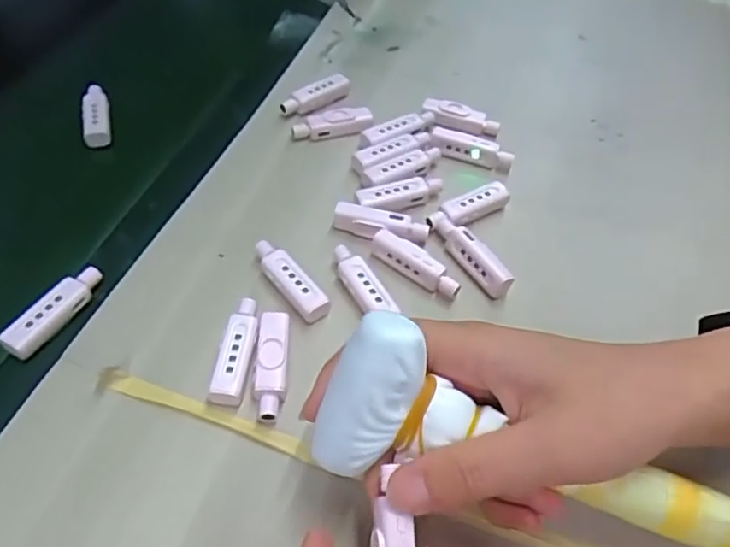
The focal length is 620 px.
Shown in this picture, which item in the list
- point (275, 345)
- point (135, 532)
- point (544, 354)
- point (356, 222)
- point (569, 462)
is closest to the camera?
point (569, 462)

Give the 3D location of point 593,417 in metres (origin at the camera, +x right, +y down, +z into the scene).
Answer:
(0.080, 0.050, 0.216)

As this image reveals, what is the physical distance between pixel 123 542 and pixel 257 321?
4.53 inches

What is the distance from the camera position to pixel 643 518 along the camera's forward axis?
245 millimetres

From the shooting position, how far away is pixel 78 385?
0.29 m

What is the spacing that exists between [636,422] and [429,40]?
39.6 cm

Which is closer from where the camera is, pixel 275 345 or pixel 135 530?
pixel 135 530

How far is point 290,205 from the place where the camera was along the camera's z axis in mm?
445

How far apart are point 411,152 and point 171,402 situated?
21.7 centimetres

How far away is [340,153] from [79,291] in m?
0.19

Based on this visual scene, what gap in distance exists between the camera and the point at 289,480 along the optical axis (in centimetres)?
28.0

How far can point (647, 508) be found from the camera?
0.797 feet

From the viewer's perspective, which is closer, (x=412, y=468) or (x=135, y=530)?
(x=412, y=468)

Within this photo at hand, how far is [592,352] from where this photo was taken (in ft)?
0.80

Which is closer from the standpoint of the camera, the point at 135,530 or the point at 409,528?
the point at 409,528

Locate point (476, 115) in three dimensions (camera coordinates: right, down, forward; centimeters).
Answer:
(7.9, -11.1, 43.6)

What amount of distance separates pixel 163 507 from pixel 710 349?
24.3cm

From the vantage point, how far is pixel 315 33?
493 millimetres

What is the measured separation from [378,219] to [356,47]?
20.6 centimetres

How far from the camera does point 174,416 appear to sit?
0.29 metres

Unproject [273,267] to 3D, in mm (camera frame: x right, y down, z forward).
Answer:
(-51, -4, 340)

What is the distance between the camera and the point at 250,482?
0.28m

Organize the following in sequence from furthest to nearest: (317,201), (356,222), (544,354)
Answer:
(317,201) → (356,222) → (544,354)
